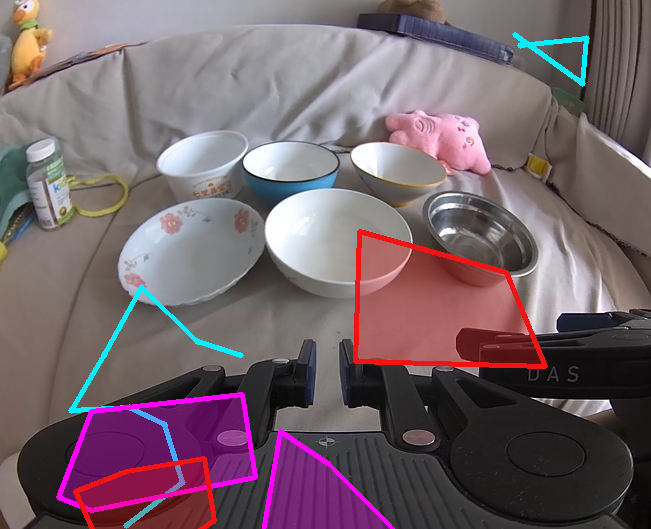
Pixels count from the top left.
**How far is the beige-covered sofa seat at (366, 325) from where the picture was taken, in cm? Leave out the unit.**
33

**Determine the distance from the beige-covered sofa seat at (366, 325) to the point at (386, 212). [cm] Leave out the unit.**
14

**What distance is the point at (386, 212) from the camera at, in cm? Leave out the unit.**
38

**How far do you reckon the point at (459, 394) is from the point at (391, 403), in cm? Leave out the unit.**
2

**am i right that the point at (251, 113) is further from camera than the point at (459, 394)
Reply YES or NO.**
YES

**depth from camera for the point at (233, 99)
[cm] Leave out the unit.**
56

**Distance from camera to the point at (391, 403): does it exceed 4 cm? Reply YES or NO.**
YES

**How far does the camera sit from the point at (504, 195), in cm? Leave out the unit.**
54

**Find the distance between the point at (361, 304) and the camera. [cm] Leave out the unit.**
35

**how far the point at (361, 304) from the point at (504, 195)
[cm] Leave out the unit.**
41

